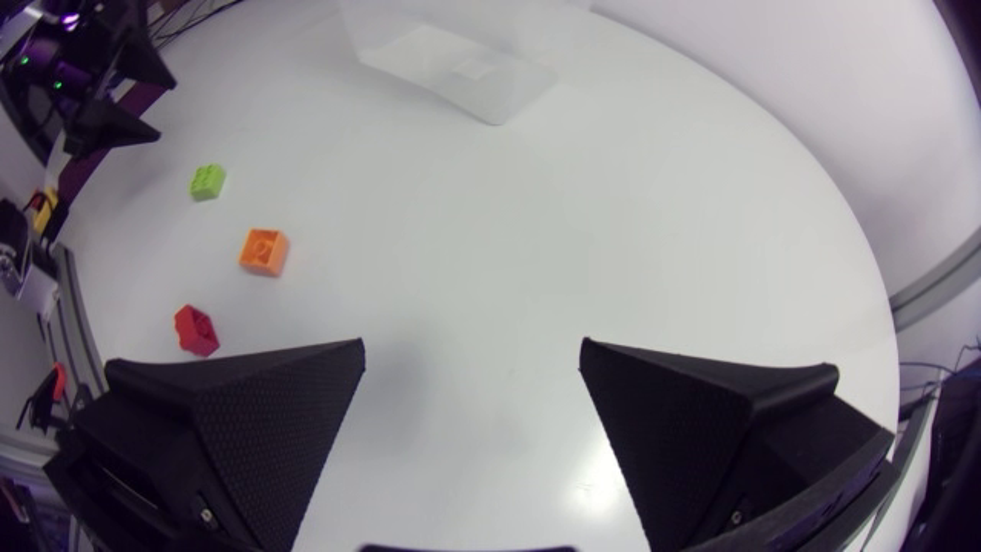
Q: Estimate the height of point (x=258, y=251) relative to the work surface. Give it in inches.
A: 0.6
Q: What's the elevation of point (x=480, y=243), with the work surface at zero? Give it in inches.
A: 0.0
